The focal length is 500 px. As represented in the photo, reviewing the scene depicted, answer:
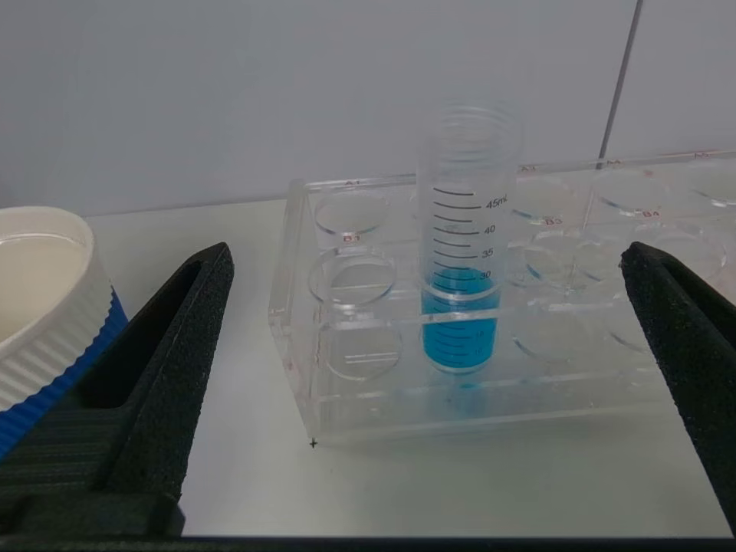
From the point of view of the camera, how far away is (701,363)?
3.32 inches

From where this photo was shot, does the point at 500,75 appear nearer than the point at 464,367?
No

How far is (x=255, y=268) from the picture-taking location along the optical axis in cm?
30.9

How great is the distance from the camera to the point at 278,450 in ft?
0.705

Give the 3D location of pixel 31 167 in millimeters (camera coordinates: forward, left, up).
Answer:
(315, 211, 68)

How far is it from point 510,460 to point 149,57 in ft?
0.880

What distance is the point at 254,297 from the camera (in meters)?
0.290

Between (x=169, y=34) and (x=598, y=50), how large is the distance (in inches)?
9.10

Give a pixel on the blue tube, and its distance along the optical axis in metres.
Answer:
(462,254), 0.145 metres

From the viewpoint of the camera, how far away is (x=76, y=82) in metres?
0.276

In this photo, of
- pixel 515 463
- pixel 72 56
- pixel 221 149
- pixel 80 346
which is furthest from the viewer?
pixel 221 149

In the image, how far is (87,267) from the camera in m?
0.154

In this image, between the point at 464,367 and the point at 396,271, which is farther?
the point at 396,271

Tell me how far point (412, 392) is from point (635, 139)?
0.729 feet

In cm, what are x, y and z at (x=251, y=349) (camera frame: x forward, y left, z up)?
(26.0, 6.1, -3.8)

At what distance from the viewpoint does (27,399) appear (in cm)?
15.4

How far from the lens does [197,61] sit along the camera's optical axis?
0.269 m

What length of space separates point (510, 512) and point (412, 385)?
6.3cm
